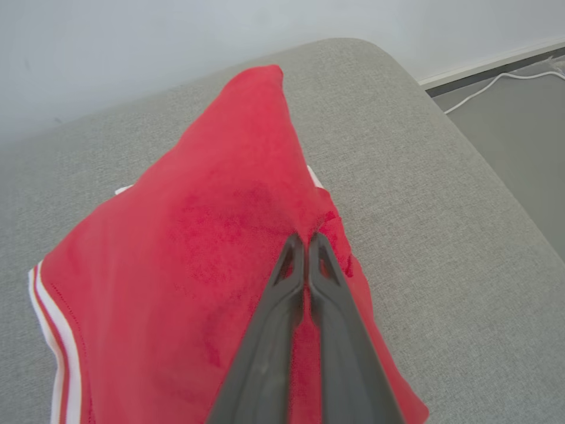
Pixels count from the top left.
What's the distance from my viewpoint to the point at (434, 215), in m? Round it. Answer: Around 0.24 m.
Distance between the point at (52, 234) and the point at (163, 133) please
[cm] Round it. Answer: It's about 13 cm.
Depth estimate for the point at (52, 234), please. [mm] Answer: It's roughly 251 mm from the lens.
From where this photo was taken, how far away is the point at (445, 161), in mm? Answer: Roughly 265 mm from the viewpoint.
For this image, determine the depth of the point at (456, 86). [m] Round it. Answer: I'd say 0.74 m.
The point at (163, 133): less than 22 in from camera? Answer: yes
